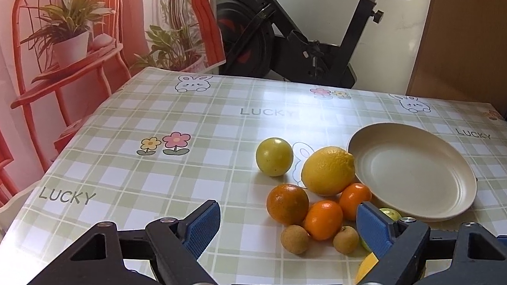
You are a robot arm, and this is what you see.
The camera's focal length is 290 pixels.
[request] Which vertical edge of the frame is the closest one to the plate at (x=415, y=172), left or right?
(A) right (B) left
[reply] (A) right
[request] Looking at a see-through print of this image from behind, is the exercise bike at (x=249, y=13) to the left or right of the lemon at (x=328, y=170)?
(A) left (B) right
[reply] (B) right
[request] Would cropping away the right half of this picture keep the part of the plate at (x=415, y=172) in view?
(A) no (B) yes
[reply] (A) no
[request] To help a person at the camera spot the lemon at (x=328, y=170), should I tell them it's left or right of the exercise bike at (x=249, y=13)?
(A) right (B) left
[reply] (A) right
